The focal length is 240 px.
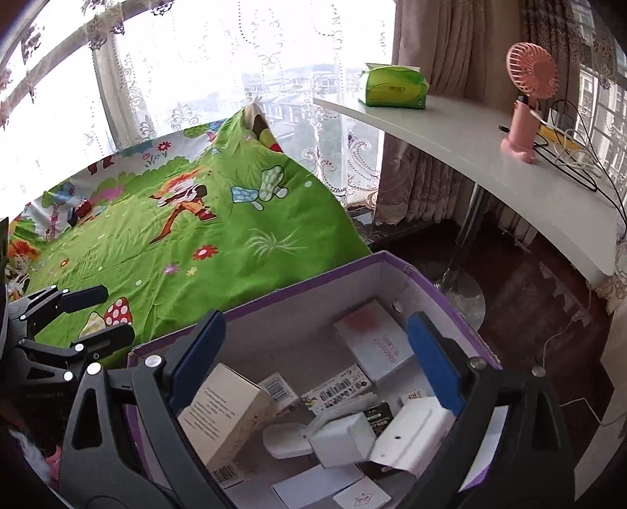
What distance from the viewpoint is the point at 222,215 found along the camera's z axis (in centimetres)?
34.2

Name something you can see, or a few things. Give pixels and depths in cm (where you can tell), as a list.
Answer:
- white desk (489, 156): 23.9 cm
- purple box (314, 280): 23.1 cm
- cream plastic tray (416, 435)
- small grey-white box (341, 438): 15.0 cm
- green tissue pack (392, 91): 38.7 cm
- pink fan (527, 101)

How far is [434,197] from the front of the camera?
3.150 ft

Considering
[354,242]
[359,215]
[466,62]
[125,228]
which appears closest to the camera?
[354,242]

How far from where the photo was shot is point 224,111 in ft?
2.025

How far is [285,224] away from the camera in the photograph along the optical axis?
304 millimetres

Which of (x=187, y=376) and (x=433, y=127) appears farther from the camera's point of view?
(x=433, y=127)

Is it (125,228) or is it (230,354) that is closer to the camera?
(230,354)

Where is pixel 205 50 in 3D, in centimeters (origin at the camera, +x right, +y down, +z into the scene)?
(-31.9, -55.3, 46.6)

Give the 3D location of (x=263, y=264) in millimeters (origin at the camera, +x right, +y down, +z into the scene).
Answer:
(-57, 22, 254)

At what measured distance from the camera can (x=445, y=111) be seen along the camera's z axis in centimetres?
41.6

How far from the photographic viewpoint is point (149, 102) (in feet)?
1.633

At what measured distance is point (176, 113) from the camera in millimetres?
554

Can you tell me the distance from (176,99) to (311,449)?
82.4 cm

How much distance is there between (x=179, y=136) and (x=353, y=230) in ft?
2.019

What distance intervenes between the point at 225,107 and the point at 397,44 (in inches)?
22.89

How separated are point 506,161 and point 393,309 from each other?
0.249 metres

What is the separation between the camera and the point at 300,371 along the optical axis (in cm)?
26.1
